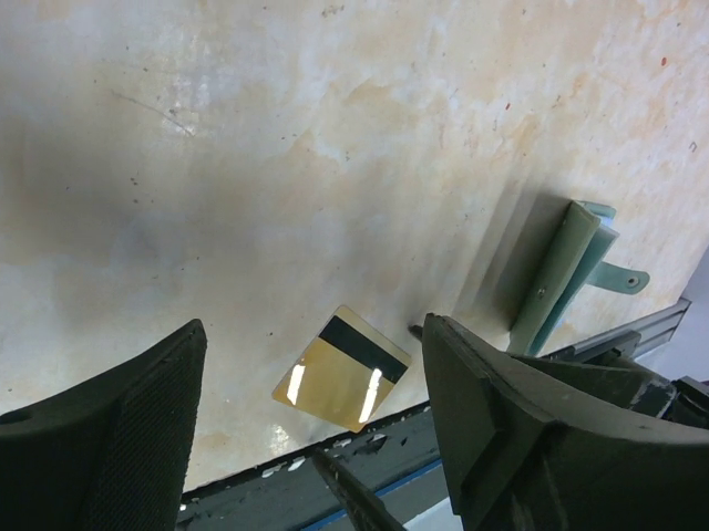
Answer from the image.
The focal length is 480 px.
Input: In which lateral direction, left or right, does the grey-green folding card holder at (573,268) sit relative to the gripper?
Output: Right.
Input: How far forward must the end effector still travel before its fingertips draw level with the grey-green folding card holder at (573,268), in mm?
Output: Roughly 116 millimeters.
